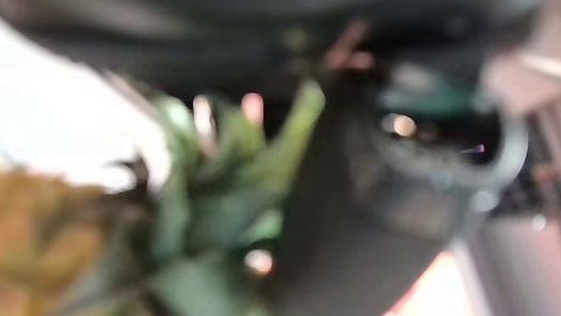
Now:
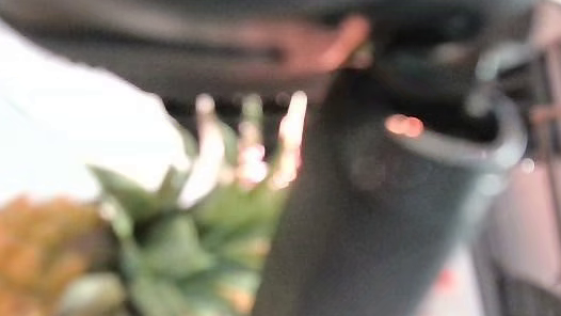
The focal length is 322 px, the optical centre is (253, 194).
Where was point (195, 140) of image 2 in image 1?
moved
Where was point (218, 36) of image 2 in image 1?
moved
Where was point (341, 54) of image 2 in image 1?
on the gripper
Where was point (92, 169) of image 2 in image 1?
moved
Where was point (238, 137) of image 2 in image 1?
moved
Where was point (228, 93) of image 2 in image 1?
on the gripper
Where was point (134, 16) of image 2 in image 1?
on the gripper
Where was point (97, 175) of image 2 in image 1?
moved
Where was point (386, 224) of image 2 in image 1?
on the gripper
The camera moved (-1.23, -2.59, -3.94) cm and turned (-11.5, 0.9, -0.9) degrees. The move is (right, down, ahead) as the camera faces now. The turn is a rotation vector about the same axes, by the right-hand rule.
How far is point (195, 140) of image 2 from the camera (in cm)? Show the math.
Same point in image 1: it moved, so can't triangulate
Depth ≈ 11.4 cm
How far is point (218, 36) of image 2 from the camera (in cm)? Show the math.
Same point in image 1: it moved, so can't triangulate
Depth ≈ 5.5 cm
